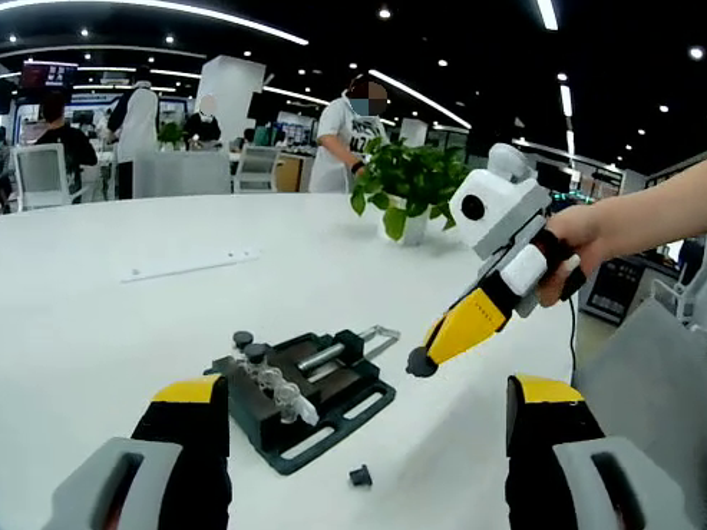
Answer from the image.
Q: Give me the depth of the point at (294,179).
A: ~159.0 in
Q: what depth is the small black rubber stopper located at (362,477) at
A: ~7.6 in
Q: I'd like to know which is nearer the camera: the point at (300,380) or the point at (611,311).
A: the point at (300,380)
